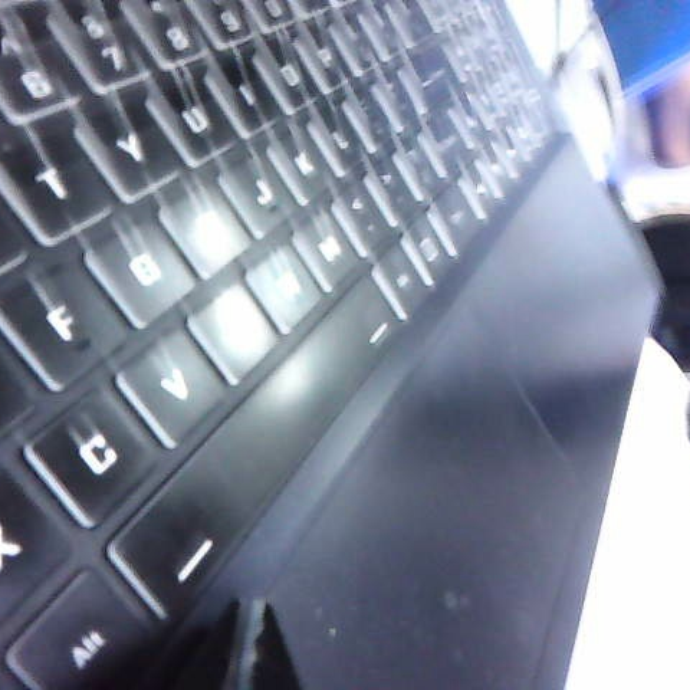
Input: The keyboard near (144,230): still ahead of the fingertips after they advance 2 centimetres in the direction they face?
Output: yep
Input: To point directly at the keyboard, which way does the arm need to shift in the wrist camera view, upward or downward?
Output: Move up in the image.
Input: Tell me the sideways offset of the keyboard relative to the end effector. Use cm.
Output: I'd say 2.0 centimetres left.
